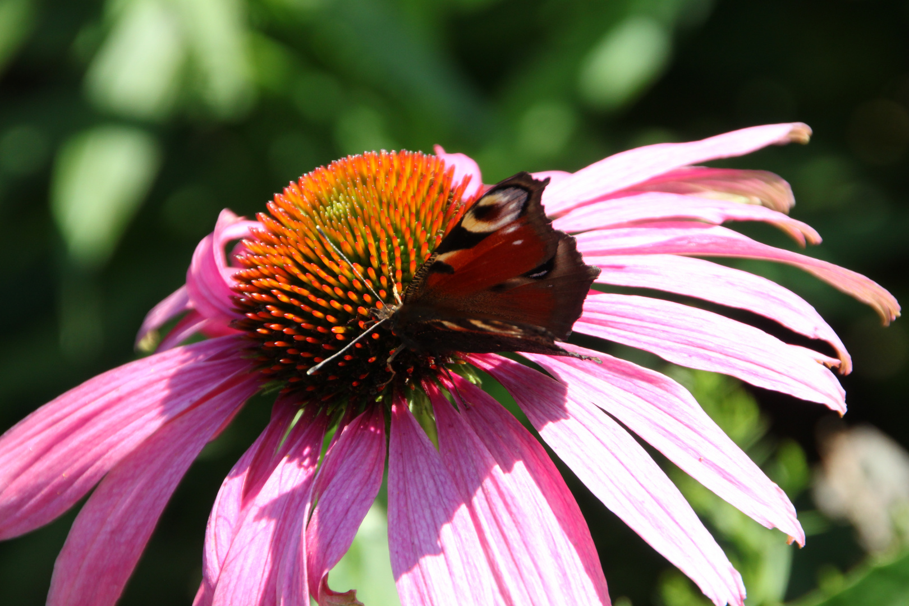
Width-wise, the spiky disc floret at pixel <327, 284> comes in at 0.034m.
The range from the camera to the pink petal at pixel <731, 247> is 0.124m.
